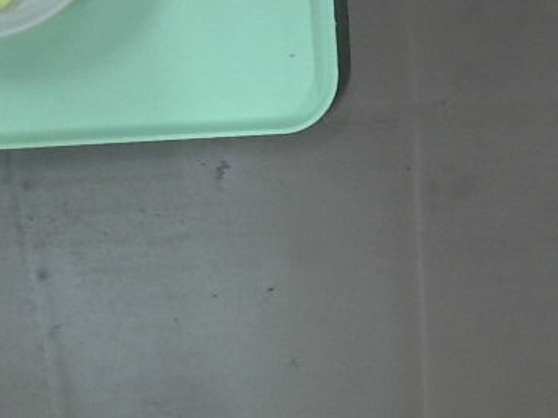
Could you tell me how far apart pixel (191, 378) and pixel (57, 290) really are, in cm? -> 10.2 centimeters
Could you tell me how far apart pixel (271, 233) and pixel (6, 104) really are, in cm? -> 17.6 centimeters
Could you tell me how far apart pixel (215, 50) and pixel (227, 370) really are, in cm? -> 20.2 centimeters
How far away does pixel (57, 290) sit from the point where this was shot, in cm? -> 46.3 centimeters
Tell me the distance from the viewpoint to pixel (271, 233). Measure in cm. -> 44.1 centimeters
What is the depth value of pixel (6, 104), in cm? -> 44.6 centimeters
